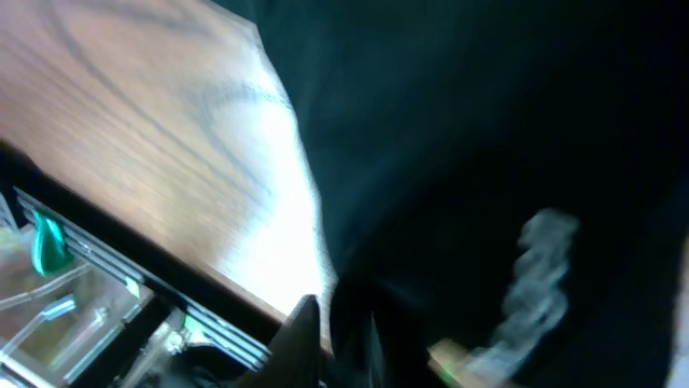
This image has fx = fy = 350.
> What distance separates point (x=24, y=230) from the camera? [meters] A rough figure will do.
0.31
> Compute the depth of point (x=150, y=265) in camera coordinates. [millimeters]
286
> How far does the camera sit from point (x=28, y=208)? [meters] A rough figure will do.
0.30
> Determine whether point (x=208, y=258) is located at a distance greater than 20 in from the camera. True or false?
False.
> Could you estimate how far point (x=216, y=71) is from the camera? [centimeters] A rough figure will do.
16
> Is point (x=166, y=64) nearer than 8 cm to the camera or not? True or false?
False.
